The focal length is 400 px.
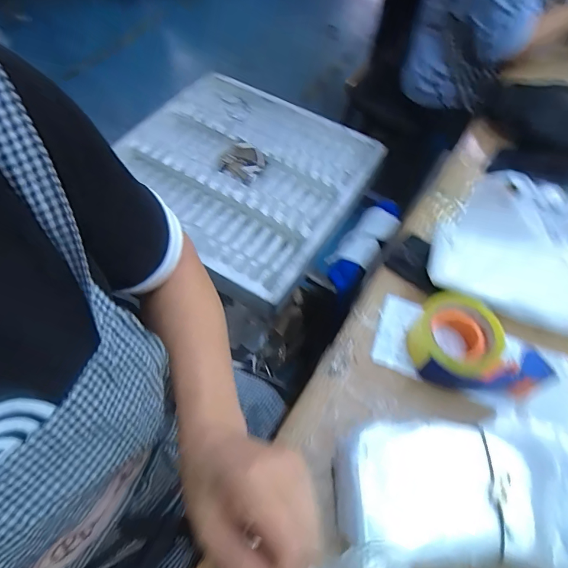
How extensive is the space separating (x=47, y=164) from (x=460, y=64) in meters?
1.019

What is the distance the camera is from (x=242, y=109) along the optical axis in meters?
1.085

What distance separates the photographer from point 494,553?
373 mm

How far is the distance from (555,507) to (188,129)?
1.033m

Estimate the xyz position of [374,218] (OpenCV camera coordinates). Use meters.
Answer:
(0.225, -0.165, 0.996)

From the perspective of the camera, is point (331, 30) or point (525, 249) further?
point (331, 30)

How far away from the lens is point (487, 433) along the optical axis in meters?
0.421

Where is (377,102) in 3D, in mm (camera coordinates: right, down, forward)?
(283, -552, 1212)

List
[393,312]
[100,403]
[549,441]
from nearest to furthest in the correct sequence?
1. [100,403]
2. [549,441]
3. [393,312]

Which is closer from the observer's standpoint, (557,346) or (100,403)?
(100,403)

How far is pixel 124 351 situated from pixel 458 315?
0.416 meters

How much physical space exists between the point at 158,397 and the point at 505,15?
95.4 cm

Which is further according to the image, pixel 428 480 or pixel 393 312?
pixel 393 312

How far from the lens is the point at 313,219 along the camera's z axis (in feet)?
2.966

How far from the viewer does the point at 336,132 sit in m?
1.037

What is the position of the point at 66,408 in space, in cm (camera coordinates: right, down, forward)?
(-12.9, 7.4, 23.7)

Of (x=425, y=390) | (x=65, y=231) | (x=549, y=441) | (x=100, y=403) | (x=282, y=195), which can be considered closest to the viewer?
(x=65, y=231)

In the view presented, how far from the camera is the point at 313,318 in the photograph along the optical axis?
1079 mm

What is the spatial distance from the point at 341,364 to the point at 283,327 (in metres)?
0.617

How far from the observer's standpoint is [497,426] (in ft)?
1.383

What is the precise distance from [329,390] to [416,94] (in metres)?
0.940

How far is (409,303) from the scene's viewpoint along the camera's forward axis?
0.565 meters

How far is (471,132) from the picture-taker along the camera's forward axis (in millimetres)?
799
